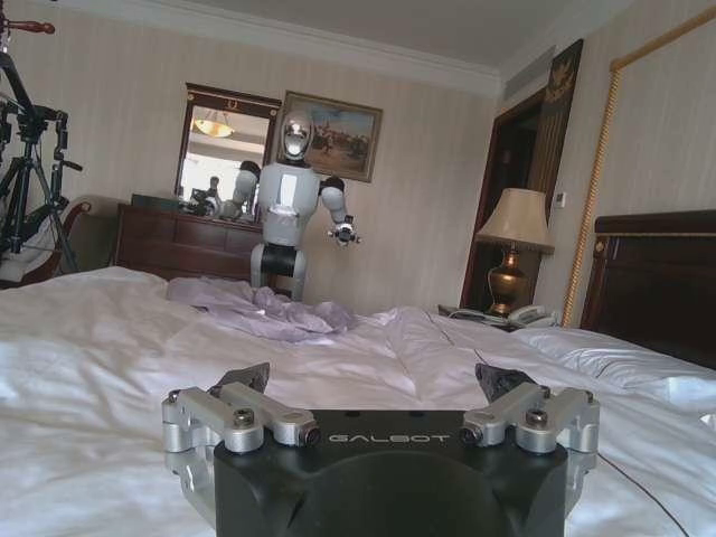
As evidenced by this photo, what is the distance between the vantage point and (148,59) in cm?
337.9

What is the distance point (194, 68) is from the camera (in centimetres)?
342.5

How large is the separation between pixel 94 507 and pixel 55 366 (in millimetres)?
352

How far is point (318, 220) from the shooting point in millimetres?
3645

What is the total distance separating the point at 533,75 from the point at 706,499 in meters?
3.25

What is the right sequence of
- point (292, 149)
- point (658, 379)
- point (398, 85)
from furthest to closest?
point (398, 85) > point (292, 149) > point (658, 379)

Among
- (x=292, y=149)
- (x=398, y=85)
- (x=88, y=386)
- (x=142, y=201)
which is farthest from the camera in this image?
(x=398, y=85)

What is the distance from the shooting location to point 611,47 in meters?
2.24

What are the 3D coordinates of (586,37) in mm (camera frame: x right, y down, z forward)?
(1349, -1352, 2485)

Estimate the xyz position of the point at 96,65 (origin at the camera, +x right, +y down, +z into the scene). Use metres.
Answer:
(-1.980, -1.598, 3.337)

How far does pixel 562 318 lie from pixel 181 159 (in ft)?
9.60

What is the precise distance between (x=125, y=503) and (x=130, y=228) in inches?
117.59

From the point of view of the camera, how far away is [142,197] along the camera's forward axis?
3.03 m

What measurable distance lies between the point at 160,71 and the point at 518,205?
2.89 metres

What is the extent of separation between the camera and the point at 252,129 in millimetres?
3473

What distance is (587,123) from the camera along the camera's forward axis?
2.35m

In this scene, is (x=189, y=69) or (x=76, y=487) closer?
(x=76, y=487)

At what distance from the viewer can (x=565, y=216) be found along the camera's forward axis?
2413mm

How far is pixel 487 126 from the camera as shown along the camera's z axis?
145.64 inches

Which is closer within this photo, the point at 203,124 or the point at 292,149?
the point at 292,149

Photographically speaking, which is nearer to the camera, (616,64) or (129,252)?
(616,64)

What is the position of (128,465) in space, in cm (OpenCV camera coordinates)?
(-24.3, 21.0, 46.7)

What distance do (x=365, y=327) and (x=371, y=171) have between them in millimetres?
2330
